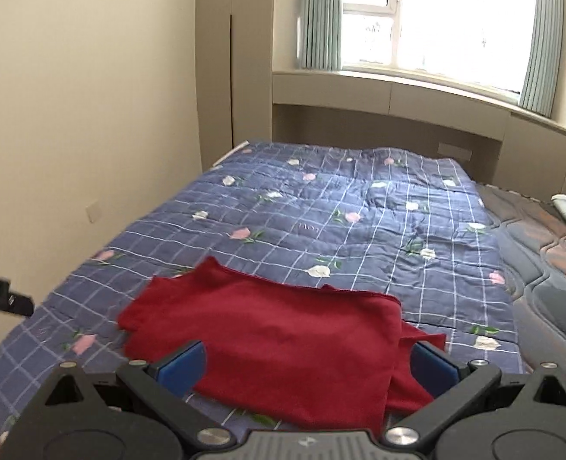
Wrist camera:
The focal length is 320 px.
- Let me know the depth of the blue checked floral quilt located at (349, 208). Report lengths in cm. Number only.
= 90.6
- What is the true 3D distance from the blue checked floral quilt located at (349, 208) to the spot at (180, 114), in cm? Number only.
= 149.8
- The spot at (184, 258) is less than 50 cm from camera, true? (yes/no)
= no
